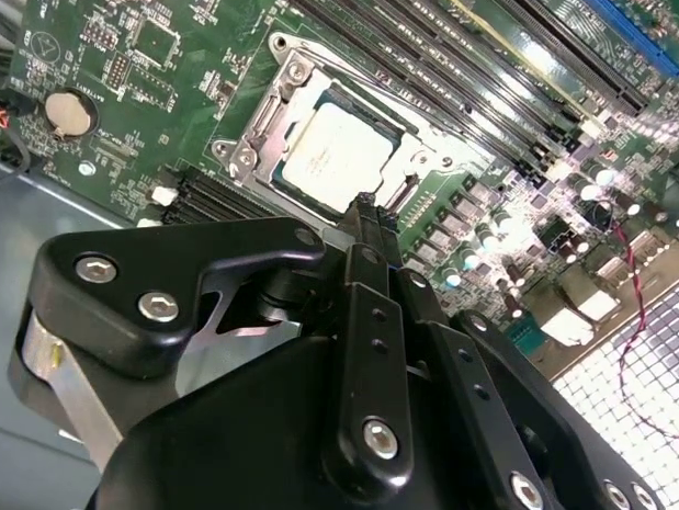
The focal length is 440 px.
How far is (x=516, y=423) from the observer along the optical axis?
3.74 inches

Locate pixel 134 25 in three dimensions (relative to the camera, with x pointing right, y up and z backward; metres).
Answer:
(-0.087, 0.097, -0.182)

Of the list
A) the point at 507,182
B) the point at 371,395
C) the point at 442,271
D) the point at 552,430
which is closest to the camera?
the point at 371,395

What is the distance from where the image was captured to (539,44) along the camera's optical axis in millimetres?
184

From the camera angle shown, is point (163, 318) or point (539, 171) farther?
point (539, 171)

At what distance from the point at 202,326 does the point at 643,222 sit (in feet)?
0.73

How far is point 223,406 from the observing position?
0.06m

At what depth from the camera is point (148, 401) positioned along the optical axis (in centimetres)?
6.8

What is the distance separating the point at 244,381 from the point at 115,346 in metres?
0.02

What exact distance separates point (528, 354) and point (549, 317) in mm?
41

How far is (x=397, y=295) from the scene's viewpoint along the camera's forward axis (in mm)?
116

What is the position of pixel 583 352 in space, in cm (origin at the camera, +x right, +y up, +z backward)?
(12.8, -5.2, -22.9)

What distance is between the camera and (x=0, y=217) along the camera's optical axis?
0.612ft

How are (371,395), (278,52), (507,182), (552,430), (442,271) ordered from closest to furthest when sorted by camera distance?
1. (371,395)
2. (552,430)
3. (278,52)
4. (507,182)
5. (442,271)

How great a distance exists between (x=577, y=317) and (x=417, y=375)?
17.1 centimetres

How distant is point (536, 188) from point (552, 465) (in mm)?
143

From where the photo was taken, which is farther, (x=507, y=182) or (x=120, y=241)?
(x=507, y=182)

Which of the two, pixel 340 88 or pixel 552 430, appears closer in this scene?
pixel 552 430

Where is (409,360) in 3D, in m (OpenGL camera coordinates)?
(0.016, -0.024, -0.101)

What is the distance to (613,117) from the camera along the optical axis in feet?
0.66

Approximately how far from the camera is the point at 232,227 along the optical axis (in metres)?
0.10

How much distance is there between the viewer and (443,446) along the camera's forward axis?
0.07 m

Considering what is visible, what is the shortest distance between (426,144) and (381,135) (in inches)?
0.91
